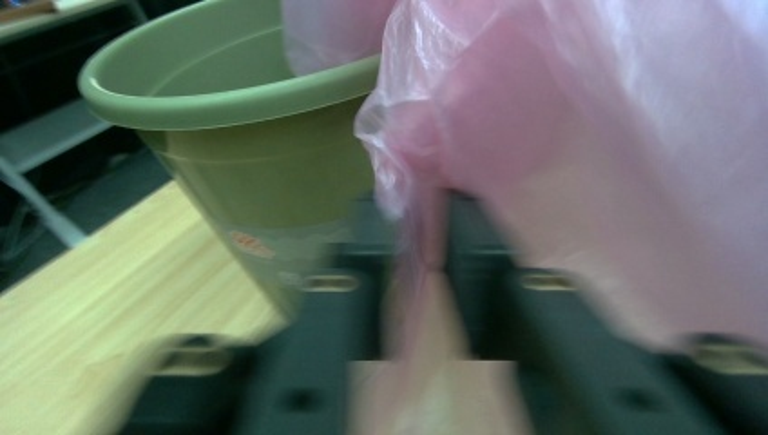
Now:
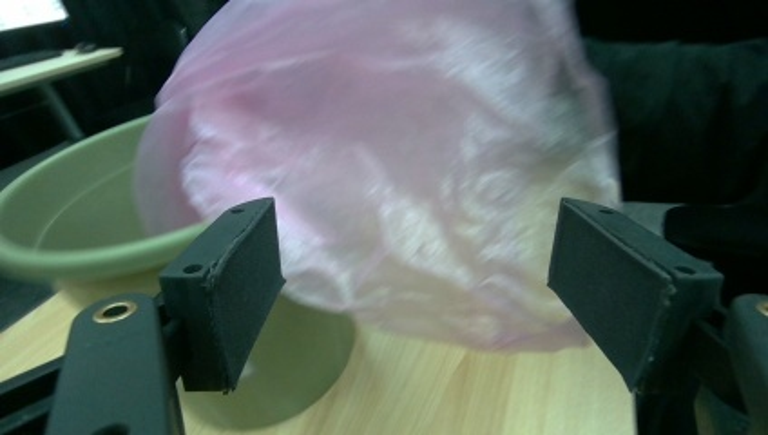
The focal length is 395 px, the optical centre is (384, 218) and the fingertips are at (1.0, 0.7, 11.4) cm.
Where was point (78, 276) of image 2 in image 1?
[207, 127]
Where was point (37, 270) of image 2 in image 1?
[149, 117]
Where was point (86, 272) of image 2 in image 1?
[221, 119]
